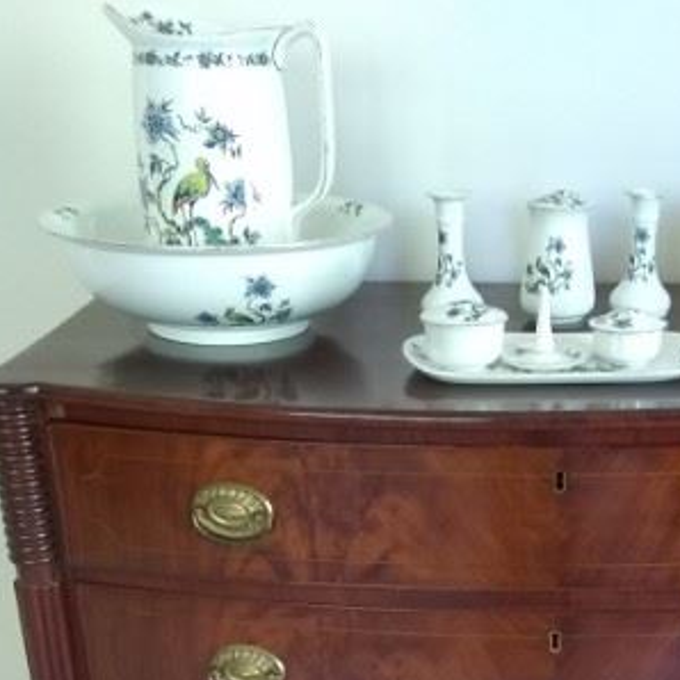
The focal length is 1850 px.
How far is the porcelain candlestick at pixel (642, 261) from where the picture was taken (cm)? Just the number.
200
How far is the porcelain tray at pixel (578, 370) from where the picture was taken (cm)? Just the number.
181
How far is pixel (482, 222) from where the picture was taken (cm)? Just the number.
221
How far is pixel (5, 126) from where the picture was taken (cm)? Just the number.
217
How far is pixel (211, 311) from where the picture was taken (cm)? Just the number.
187
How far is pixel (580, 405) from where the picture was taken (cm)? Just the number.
175
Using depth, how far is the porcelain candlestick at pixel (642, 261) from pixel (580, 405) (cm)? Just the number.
32
